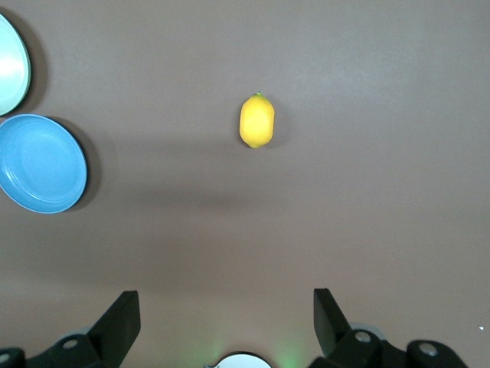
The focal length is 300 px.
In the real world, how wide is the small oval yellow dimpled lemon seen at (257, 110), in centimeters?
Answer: Around 5.3 centimeters across.
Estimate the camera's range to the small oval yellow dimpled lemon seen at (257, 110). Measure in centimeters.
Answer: Estimated at 46.8 centimeters.
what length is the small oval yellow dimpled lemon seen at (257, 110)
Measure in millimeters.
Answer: Probably 90 millimeters.
